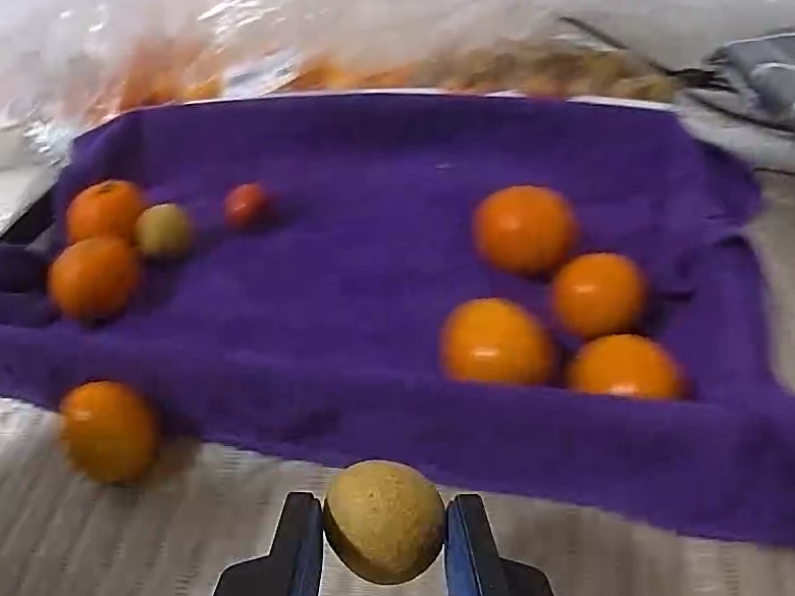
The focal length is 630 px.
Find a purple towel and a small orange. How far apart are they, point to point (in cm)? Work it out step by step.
Purple towel: at (295, 337), depth ≈ 23.9 cm
Small orange: at (526, 231), depth ≈ 23.2 cm
Offset across the image ≈ 9.7 cm
Depth offset = 23.9 - 23.2 = 0.7 cm
Straight-line distance = √(offset across the image² + depth offset²) = √(9.7² + 0.7²) = 9.7 cm
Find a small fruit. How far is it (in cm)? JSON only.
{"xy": [107, 425], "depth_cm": 19.2}
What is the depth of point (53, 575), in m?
0.18
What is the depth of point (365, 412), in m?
0.18
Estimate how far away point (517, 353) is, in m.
0.19
